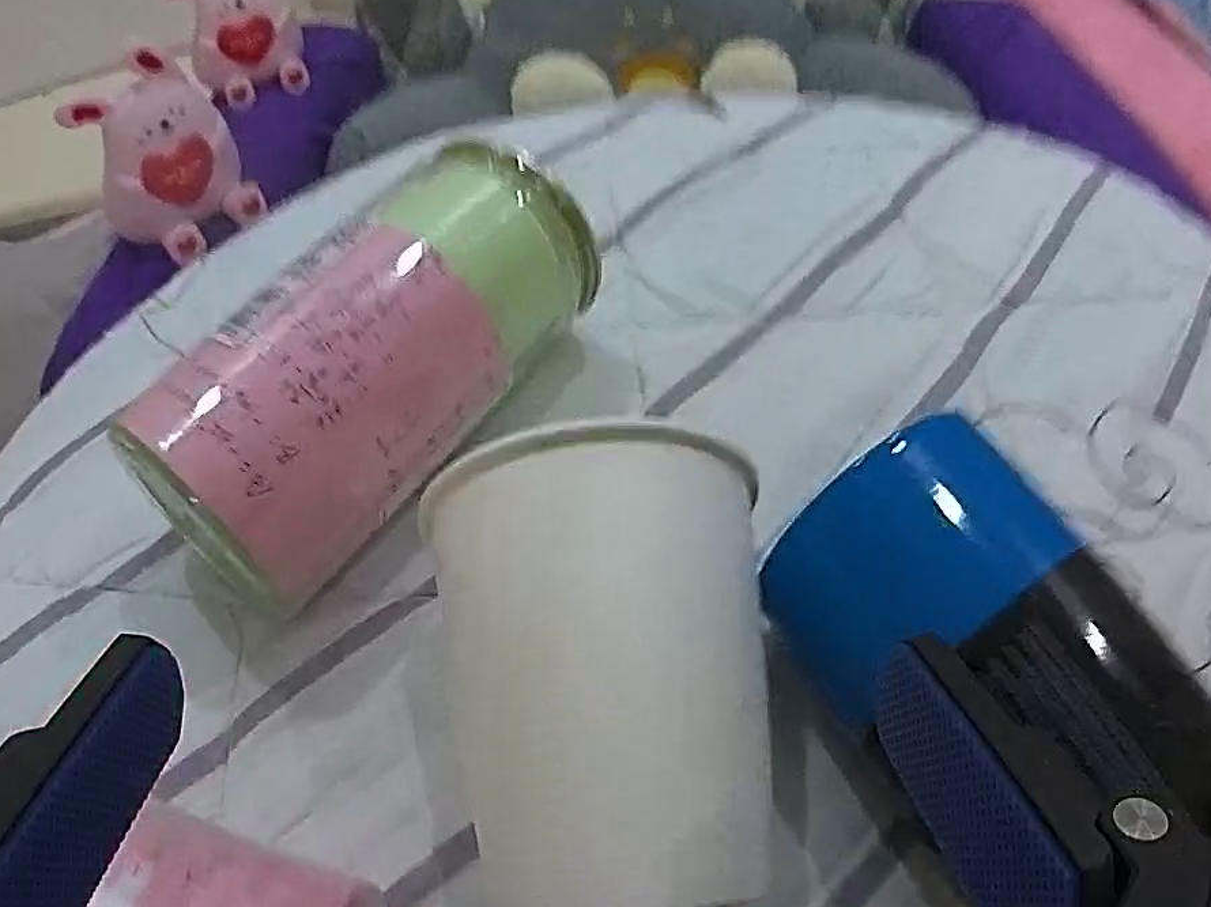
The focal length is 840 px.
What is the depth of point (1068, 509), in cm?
19.5
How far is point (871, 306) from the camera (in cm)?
25.7
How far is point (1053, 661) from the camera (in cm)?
11.6
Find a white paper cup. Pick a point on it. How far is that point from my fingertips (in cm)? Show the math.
Where the fingertips would meet: at (521, 616), depth ≈ 13.1 cm
White paper cup: at (591, 545), depth ≈ 14.4 cm
Ahead = object depth - fingertip depth = 14.4 - 13.1 = 1.3 cm
Right of the fingertips ≈ 1.2 cm
Down from the fingertips ≈ -0.9 cm
Distance = √(ahead² + right² + down²) = √(1.3² + 1.2² + (-0.9)²) = 2.0 cm
